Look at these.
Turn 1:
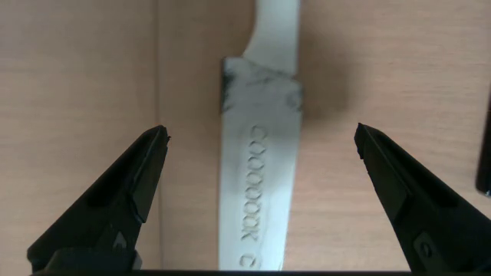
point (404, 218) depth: 8.6 centimetres
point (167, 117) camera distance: 15.2 centimetres
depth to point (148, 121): 15.4 centimetres
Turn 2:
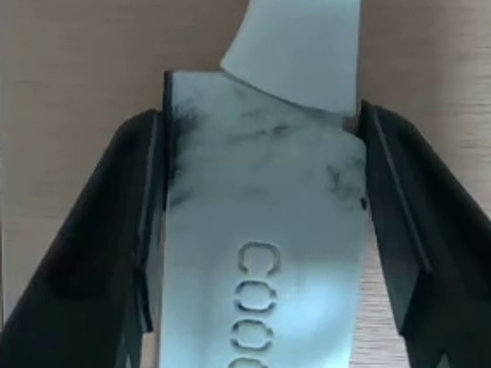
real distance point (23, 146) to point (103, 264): 6.1 centimetres
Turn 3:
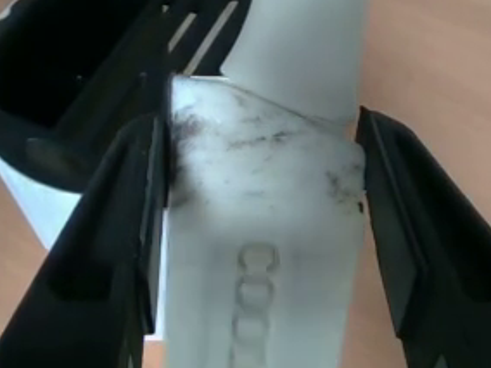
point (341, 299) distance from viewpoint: 12.9 centimetres
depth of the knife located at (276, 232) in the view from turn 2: 12.1 centimetres
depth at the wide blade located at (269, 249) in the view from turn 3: 12.2 centimetres
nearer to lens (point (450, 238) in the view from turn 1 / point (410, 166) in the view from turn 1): point (450, 238) in the view from turn 1
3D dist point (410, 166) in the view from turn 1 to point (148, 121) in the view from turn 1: 13.6 centimetres
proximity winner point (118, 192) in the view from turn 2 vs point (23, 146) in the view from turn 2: point (118, 192) in the view from turn 2
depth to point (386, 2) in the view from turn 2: 12.6 centimetres
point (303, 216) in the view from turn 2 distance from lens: 12.1 centimetres
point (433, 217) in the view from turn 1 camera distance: 7.2 centimetres
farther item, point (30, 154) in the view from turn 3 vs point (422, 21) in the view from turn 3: point (422, 21) in the view from turn 3
